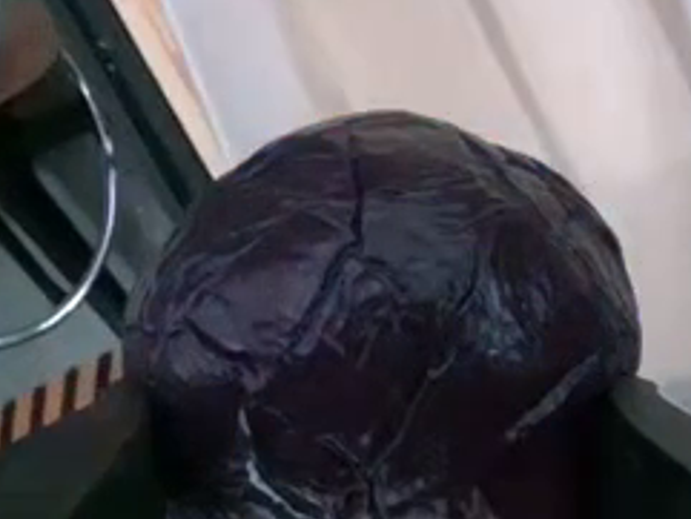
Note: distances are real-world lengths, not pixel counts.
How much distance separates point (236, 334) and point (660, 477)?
4.2cm

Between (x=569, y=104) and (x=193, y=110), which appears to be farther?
(x=193, y=110)

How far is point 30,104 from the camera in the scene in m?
1.200

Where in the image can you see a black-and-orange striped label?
(4, 420)

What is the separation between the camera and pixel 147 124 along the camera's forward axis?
30.6 centimetres

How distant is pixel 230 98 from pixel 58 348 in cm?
122.7

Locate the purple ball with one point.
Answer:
(388,359)

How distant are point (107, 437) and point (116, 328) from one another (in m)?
1.229

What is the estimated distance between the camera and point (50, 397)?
1.429 metres

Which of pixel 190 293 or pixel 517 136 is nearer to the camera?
pixel 190 293

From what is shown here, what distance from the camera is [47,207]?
1.221 meters

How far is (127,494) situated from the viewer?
8.2 centimetres

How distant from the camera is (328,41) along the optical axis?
11.21 inches

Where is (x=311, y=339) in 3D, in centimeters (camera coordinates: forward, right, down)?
(9.1, -0.4, 0.8)

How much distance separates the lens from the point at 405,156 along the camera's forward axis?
0.335ft

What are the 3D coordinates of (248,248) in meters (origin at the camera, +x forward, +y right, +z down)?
(0.094, -0.010, -0.001)

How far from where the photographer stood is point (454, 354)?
0.094m

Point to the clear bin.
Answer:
(506, 64)

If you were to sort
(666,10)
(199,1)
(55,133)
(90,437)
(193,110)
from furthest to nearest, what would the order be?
(55,133), (193,110), (666,10), (199,1), (90,437)
